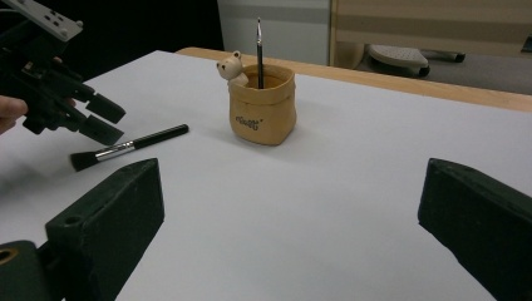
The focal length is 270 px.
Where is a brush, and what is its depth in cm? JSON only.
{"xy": [85, 159], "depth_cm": 33.3}
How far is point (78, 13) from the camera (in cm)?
103.8
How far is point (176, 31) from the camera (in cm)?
143.2
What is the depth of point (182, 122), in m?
0.400
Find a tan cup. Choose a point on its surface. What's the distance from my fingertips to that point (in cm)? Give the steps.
Where the fingertips would meet: at (287, 166), depth ≈ 11.2 cm
Tan cup: at (262, 117), depth ≈ 30.6 cm
Ahead = object depth - fingertip depth = 30.6 - 11.2 = 19.4 cm
Right of the fingertips ≈ -1.2 cm
Down from the fingertips ≈ -4.3 cm
Distance = √(ahead² + right² + down²) = √(19.4² + (-1.2)² + (-4.3)²) = 19.9 cm
